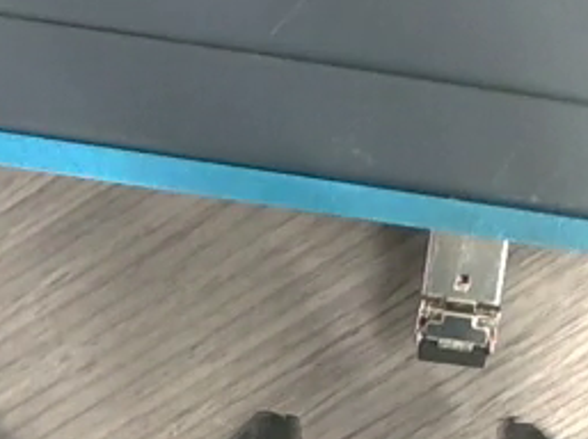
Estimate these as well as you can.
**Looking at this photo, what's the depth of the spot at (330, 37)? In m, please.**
Looks like 0.13 m.

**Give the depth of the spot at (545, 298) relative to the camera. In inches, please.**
About 7 in from the camera.

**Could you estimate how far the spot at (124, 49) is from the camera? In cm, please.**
Looks like 13 cm.

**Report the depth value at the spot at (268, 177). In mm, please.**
Roughly 124 mm from the viewpoint.

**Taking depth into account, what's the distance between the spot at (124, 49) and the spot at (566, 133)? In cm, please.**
It's about 6 cm.

